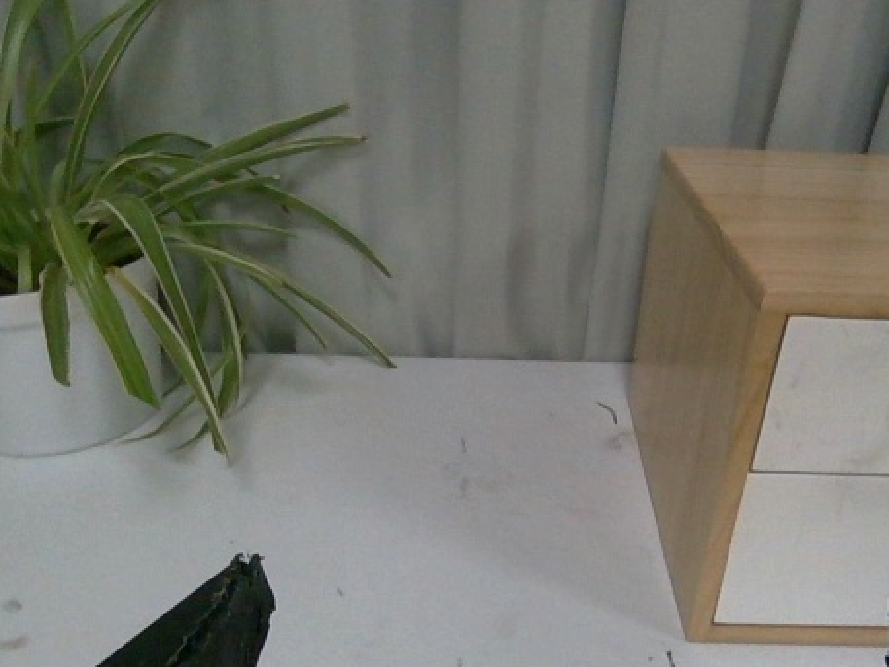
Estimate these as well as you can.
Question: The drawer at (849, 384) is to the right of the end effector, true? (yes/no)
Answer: Yes

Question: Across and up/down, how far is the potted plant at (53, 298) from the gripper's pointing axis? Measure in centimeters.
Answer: The sideways and vertical offset from the gripper's axis to the potted plant at (53, 298) is 24.9 centimeters left and 9.0 centimeters down.

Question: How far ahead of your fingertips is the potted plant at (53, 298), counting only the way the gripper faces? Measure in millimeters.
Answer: Along the tool axis, the potted plant at (53, 298) sits beyond the tool tip by 313 millimeters.

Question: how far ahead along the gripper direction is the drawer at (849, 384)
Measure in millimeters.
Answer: The approach depth from the fingertips to the drawer at (849, 384) is about 218 millimeters.

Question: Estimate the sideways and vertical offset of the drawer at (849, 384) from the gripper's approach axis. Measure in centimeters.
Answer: To line the gripper up with the drawer at (849, 384) in its own frame, it should move 14.4 centimeters right and 9.1 centimeters down.

